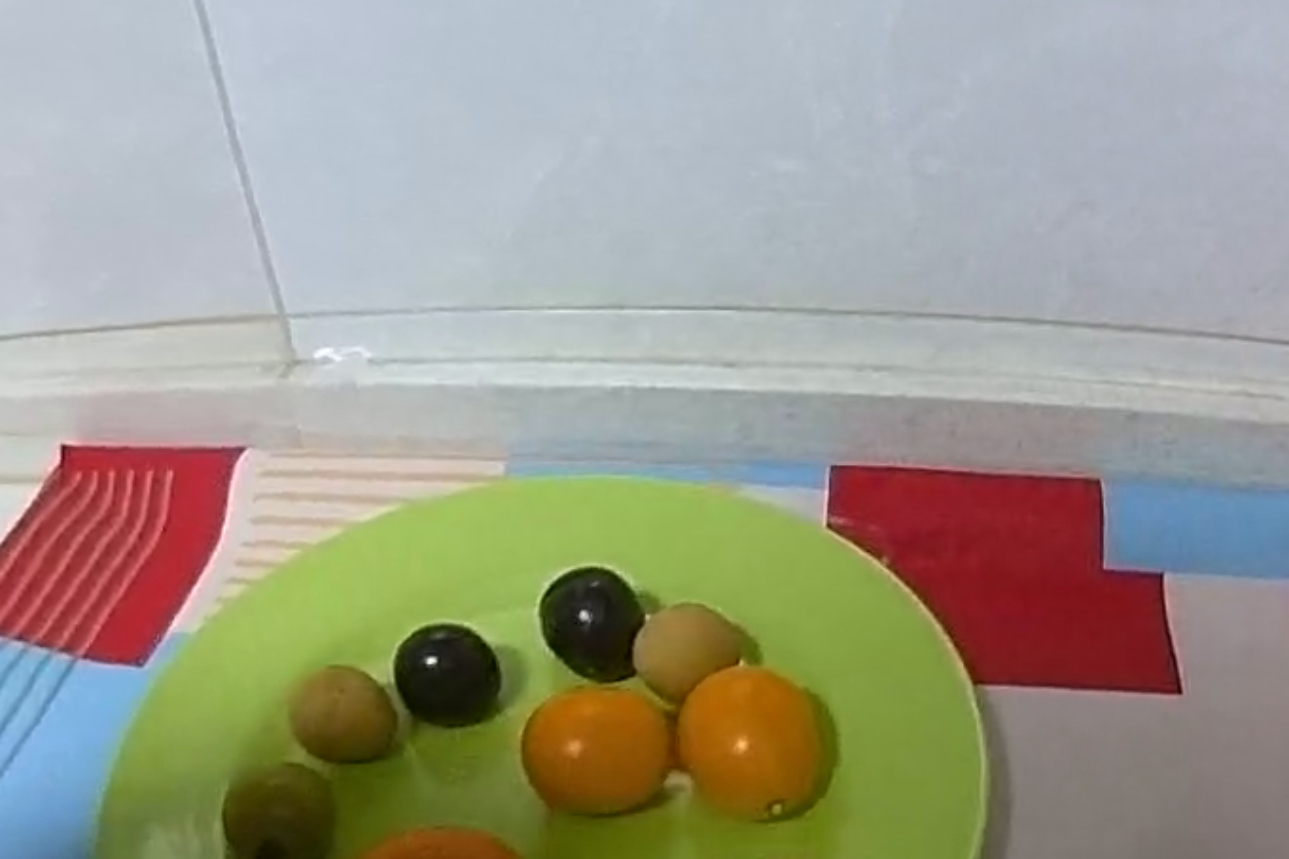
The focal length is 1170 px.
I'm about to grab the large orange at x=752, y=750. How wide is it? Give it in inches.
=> 1.3 inches
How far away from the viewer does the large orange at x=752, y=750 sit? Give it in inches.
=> 10.1 inches
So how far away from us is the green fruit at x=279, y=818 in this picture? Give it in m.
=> 0.268 metres
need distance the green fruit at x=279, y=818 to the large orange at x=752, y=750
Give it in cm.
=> 11.1 centimetres
